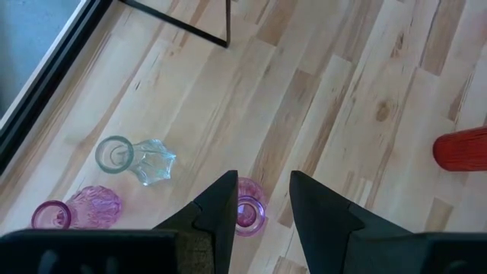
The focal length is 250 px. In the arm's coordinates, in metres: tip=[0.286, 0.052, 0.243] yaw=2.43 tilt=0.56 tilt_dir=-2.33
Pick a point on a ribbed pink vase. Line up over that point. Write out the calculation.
Ribbed pink vase: at (90, 211)
Where the gripper would land: (248, 189)
Offset right in the image ≈ -0.187 m
Offset up in the image ≈ -0.027 m
Image right, in the arm's axes = (cos(yaw), sin(yaw)) = (cos(2.43), sin(2.43)) = (-0.757, 0.653)
Image up, in the arm's axes = (-sin(yaw), cos(yaw)) = (-0.653, -0.757)
Move = offset right * image right + offset up * image up = -0.187 * (-0.757, 0.653) + (-0.027) * (-0.653, -0.757) = (0.159, -0.102) m
Goal = tip + move = (0.286, 0.052) + (0.159, -0.102) = (0.445, -0.050) m
Length of the move = sqrt(0.159^2 + (-0.102)^2) = 0.189 m
Lined up before the move (within 0.02 m)? 0.189 >= 0.02, so no
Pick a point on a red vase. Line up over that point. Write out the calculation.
Red vase: at (460, 147)
Where the gripper would land: (248, 189)
Offset right in the image ≈ 0.293 m
Offset up in the image ≈ 0.056 m
Image right, in the arm's axes = (cos(yaw), sin(yaw)) = (cos(2.43), sin(2.43)) = (-0.757, 0.653)
Image up, in the arm's axes = (-sin(yaw), cos(yaw)) = (-0.653, -0.757)
Move = offset right * image right + offset up * image up = 0.293 * (-0.757, 0.653) + 0.056 * (-0.653, -0.757) = (-0.258, 0.149) m
Goal = tip + move = (0.286, 0.052) + (-0.258, 0.149) = (0.028, 0.201) m
Length of the move = sqrt((-0.258)^2 + 0.149^2) = 0.298 m
Lined up before the move (within 0.02 m)? 0.298 >= 0.02, so no
